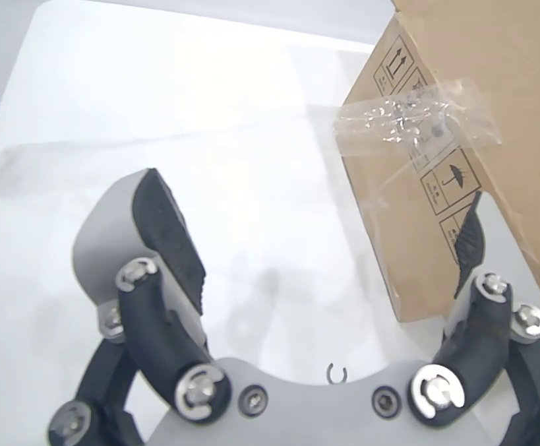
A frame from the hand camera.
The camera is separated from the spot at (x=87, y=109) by 12.6 inches.
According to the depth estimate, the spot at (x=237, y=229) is 12.0 inches from the camera.
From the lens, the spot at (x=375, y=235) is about 12.2 inches away.
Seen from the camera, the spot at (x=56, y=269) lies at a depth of 10.4 inches.
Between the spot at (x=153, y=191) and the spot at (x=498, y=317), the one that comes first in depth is the spot at (x=498, y=317).
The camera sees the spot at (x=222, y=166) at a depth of 12.8 inches.
